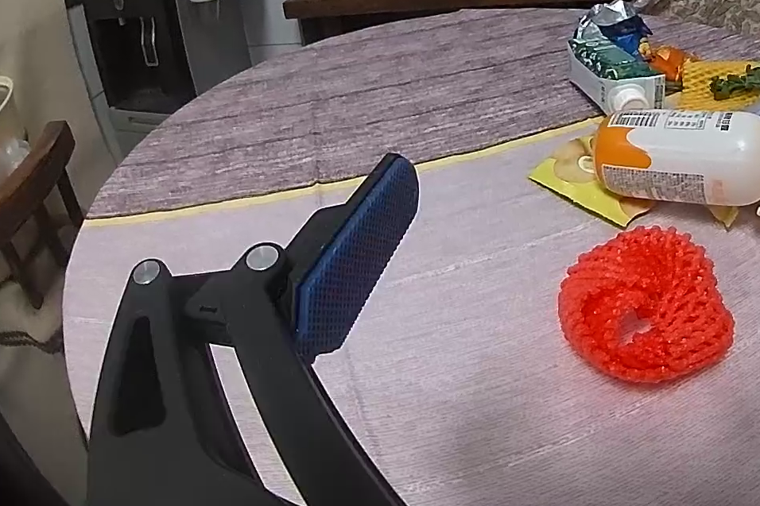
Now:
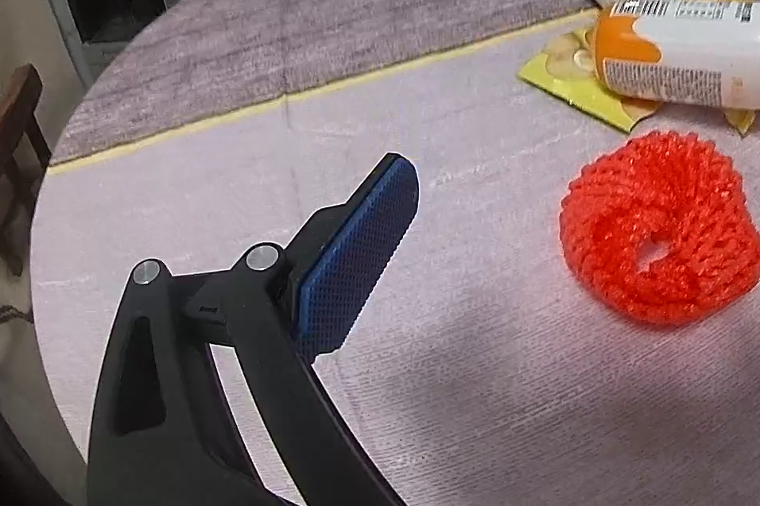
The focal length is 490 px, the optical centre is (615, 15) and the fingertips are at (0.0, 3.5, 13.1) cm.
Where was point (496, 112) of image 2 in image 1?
[508, 209]
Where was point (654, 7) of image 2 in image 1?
[646, 119]
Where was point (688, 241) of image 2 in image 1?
[664, 316]
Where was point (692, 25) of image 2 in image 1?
[678, 135]
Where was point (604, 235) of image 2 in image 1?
[593, 310]
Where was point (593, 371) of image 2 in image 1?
[582, 423]
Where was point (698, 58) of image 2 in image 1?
[684, 163]
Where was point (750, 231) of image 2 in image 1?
[719, 308]
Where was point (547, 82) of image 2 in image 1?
[554, 183]
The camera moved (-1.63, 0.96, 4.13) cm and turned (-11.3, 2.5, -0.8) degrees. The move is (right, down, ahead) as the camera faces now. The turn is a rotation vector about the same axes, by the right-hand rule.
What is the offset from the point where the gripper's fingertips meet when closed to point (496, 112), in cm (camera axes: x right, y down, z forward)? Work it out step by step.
Match in image 1: (508, 209)
Lens distortion: too large to triangulate
Depth ≈ 28.8 cm
Right of the camera ≈ -7.3 cm
Down from the camera ≈ 5.9 cm
From the fingertips = (right, down, depth) − fingertips = (-7.3, 5.9, 28.8) − (0.0, 3.5, 13.1) = (-7.3, 2.4, 15.7) cm
Would the fingertips close on that exact spot? no
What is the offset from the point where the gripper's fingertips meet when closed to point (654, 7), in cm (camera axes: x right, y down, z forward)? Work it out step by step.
Match in image 1: (646, 119)
Lens distortion: small
With the camera's turn undone = (646, 119) rotated by (11.3, -2.5, 0.8) degrees = (623, 21)
Shift in x = 623 − 654 = -31 px
Pixels from centre = 623 − 615 = 8 px
Depth = (focal length × move right − pixels from centre × move ahead) / shift = (490 × (-1.63) − 8 × 4.13) / (-31) = (-798.7 − 33.04) / (-31) = -831.74 / (-31) = 26.8 cm
Right of the camera = (x − centre x) × depth / focal length = (654 − 615) × 26.8 / 490 = 2.1 cm
Down from the camera = (y − centre y) × depth / focal length = (7 − 15) × 26.8 / 490 = -0.4 cm
From the fingertips = (right, down, depth) − fingertips = (2.1, -0.4, 26.8) − (0.0, 3.5, 13.1) = (2.1, -3.9, 13.7) cm
Would the fingertips close on that exact spot? no
